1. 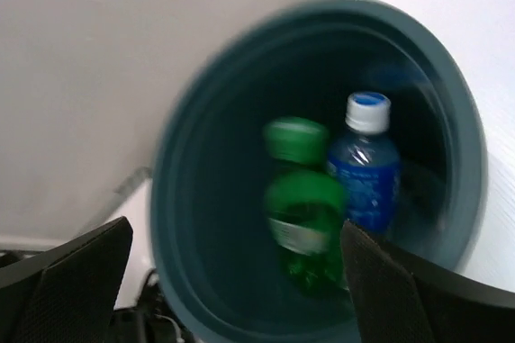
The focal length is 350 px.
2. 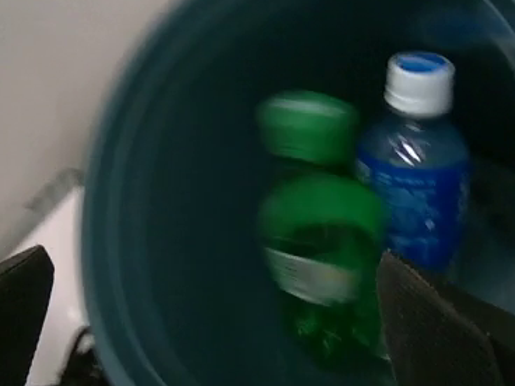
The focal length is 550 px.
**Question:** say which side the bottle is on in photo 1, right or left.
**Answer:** right

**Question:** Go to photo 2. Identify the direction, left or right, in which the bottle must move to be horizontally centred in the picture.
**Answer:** left

